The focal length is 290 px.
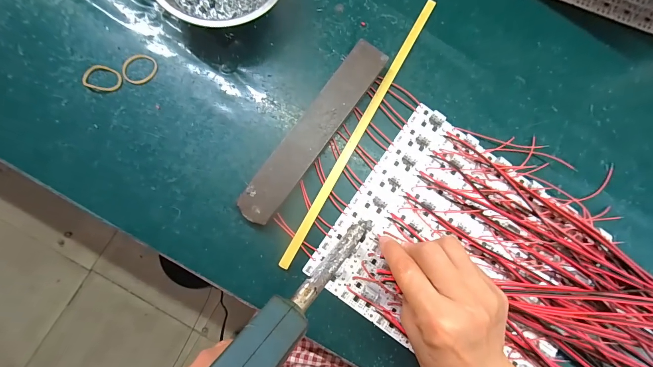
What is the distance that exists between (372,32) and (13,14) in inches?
13.68

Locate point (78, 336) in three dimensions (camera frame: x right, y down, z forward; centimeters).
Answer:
(-74.8, 46.3, 87.8)

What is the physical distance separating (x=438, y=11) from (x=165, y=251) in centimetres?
36.5

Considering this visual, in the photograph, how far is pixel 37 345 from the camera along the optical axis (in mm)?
877

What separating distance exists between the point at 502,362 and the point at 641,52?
381 mm

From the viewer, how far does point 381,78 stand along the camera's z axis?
29.7 cm

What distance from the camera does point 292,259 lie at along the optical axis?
26.1 centimetres

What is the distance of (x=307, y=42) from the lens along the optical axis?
0.299 m

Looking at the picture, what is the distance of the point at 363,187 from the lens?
281 millimetres

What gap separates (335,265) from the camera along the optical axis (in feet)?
0.664

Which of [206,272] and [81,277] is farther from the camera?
[81,277]

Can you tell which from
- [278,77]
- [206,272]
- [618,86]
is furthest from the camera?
[618,86]

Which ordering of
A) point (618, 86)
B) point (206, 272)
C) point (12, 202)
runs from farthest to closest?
point (12, 202), point (618, 86), point (206, 272)

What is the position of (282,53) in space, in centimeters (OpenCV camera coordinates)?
(-4.5, -13.2, 29.6)

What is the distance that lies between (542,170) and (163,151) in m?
0.380

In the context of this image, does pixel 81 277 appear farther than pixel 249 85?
Yes

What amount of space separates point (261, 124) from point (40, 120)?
201 millimetres

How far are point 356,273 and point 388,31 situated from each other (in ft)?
0.820

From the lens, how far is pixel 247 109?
0.929 feet

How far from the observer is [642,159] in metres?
0.311

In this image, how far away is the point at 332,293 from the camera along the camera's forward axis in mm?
266

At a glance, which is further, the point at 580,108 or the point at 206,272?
the point at 580,108

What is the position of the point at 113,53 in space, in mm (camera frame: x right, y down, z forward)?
(-207, -127, 282)
